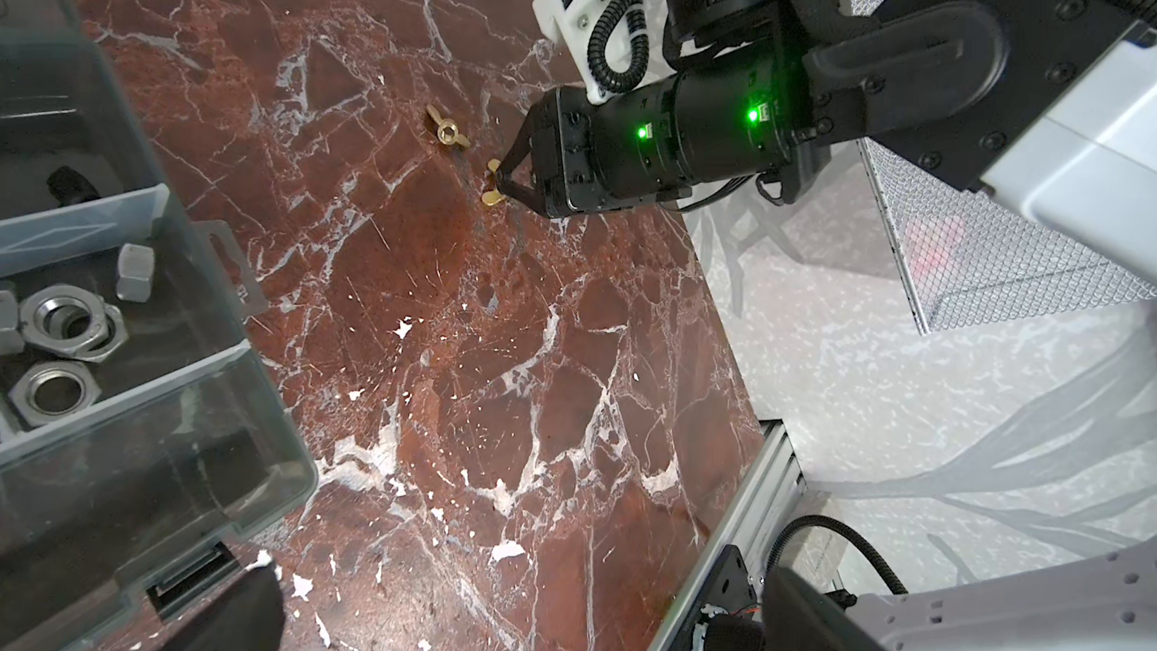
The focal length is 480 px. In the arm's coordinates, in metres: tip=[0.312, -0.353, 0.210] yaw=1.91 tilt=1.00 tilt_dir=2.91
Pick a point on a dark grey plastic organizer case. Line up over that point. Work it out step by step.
Dark grey plastic organizer case: at (108, 499)
Going straight down, the gripper lands at: (266, 539)
Offset right in the image: about -0.064 m
Offset up in the image: about 0.018 m
Image right, in the arm's axes = (cos(yaw), sin(yaw)) = (cos(1.91), sin(1.91)) = (-0.333, 0.943)
Image up, in the arm's axes = (-sin(yaw), cos(yaw)) = (-0.943, -0.333)
Move = offset right * image right + offset up * image up = -0.064 * (-0.333, 0.943) + 0.018 * (-0.943, -0.333) = (0.004, -0.066) m
Goal = tip + move = (0.312, -0.353) + (0.004, -0.066) = (0.316, -0.419) m
Length of the move = sqrt(0.004^2 + (-0.066)^2) = 0.066 m
Lined up before moving (within 0.02 m)? 0.066 >= 0.02, so no
